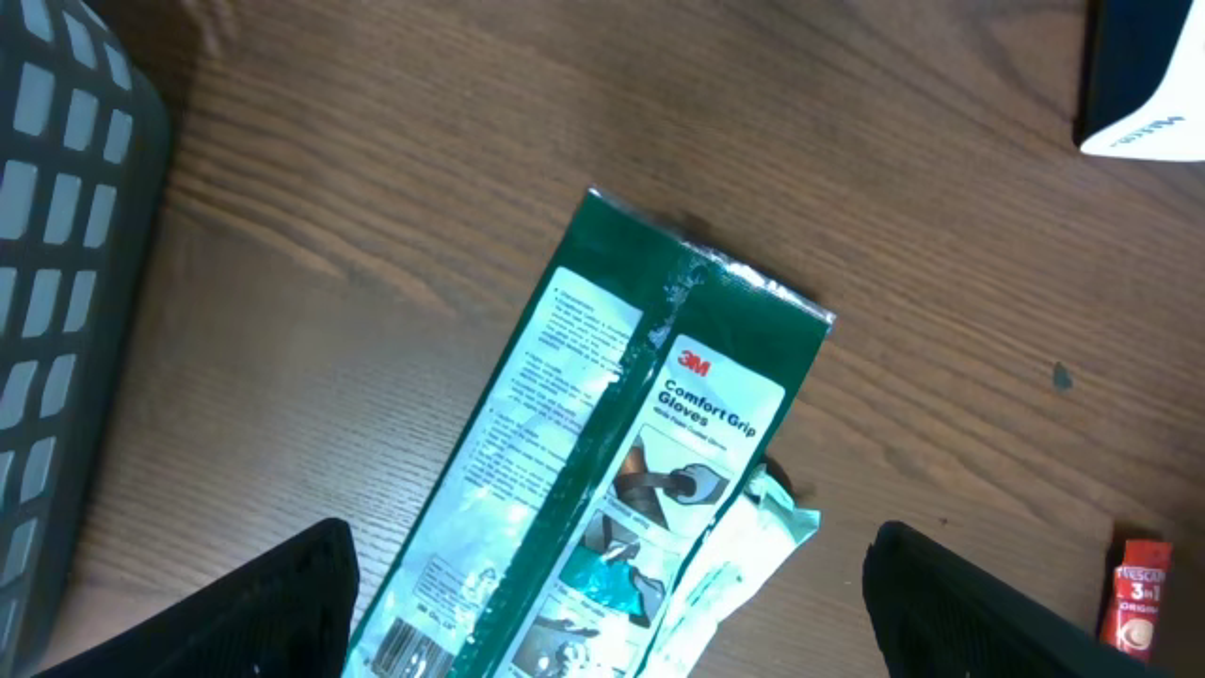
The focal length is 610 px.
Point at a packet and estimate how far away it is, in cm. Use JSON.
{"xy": [659, 356], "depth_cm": 29.9}
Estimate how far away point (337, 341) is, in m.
0.31
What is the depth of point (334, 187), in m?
0.31
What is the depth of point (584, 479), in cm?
29.9
